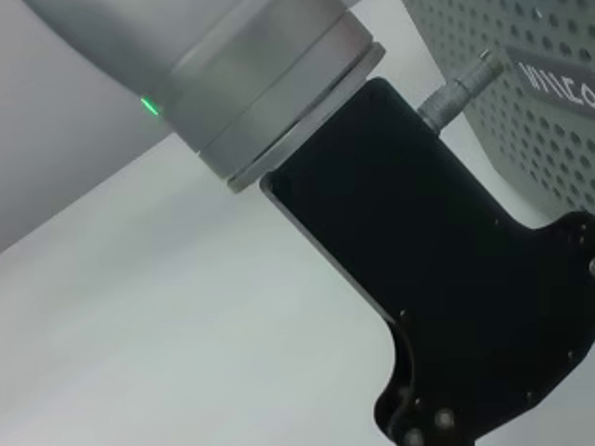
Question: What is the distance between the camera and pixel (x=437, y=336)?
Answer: 0.278 m.

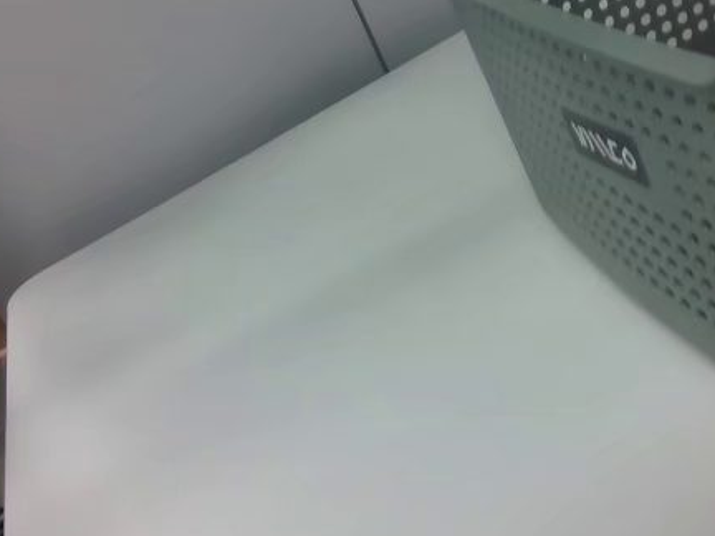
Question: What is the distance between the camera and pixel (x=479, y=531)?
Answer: 0.390 m.

